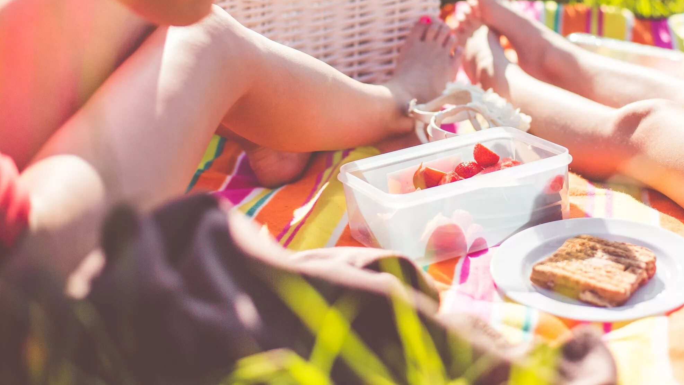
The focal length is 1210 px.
Could you estimate how far the plastic food container at (459,199) is from the camera? Roughly 48.1 inches.
I want to know how far the grilled bread slice at (595,270) is from the camera. Roughly 44.4 inches.
Between the spot at (156,186) and the white ceramic plate at (643,303), how far is it? Roughly 17.7 inches.
